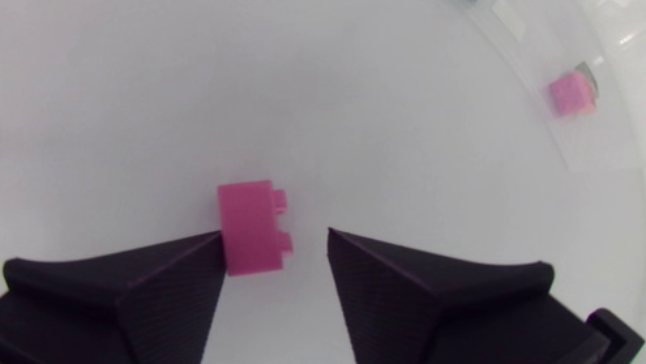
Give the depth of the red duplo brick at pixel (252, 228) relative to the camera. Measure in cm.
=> I'd say 11.1cm.
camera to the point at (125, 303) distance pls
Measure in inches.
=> It's roughly 1.7in from the lens.
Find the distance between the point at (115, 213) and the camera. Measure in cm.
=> Estimated at 10.9cm.
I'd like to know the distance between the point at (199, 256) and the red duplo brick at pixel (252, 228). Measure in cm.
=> About 2.8cm apart.
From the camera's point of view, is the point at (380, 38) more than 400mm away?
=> No
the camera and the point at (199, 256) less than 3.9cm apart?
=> No
